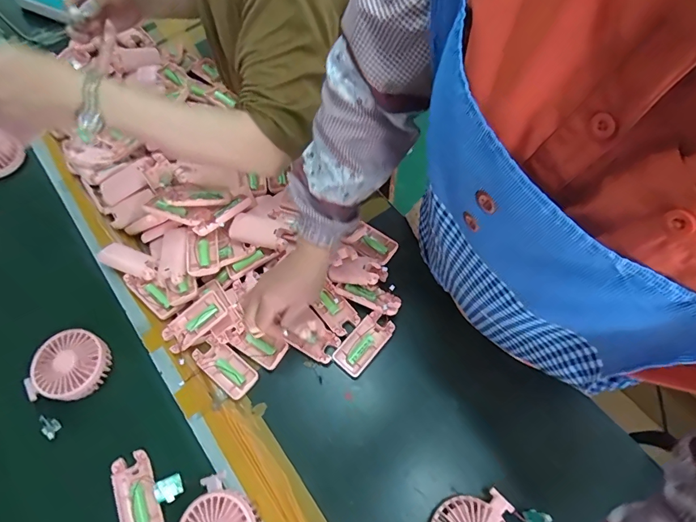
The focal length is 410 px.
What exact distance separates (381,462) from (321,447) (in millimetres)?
84

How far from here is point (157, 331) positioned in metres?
0.608

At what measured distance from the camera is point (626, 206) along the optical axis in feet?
0.648

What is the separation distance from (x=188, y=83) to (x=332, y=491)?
0.731m

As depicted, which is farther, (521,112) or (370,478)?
(370,478)

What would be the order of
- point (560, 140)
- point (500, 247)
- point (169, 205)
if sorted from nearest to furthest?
1. point (560, 140)
2. point (500, 247)
3. point (169, 205)

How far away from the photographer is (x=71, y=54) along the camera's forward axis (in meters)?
0.864

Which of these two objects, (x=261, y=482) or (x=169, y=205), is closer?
(x=261, y=482)

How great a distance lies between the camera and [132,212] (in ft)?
2.169

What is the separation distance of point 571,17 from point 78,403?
26.36 inches

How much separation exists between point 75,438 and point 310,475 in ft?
1.026

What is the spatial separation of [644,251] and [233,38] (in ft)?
2.093

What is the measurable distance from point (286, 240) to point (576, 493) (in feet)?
1.610

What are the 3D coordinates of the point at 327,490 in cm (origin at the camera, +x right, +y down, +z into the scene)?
(-2.6, 30.1, 53.5)

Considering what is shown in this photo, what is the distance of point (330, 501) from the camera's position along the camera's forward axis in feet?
1.737

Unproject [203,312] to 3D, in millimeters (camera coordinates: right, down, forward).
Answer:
(-205, 73, 577)

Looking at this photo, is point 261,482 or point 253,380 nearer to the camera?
point 261,482

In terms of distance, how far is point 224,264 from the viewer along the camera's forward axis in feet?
2.009

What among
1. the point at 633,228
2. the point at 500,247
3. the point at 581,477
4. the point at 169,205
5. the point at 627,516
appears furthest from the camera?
the point at 169,205

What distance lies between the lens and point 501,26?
20.5 cm

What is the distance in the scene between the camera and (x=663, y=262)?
18.8 centimetres

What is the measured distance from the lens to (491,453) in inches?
21.18

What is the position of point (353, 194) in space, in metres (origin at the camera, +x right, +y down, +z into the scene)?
(0.006, -0.074, 0.451)
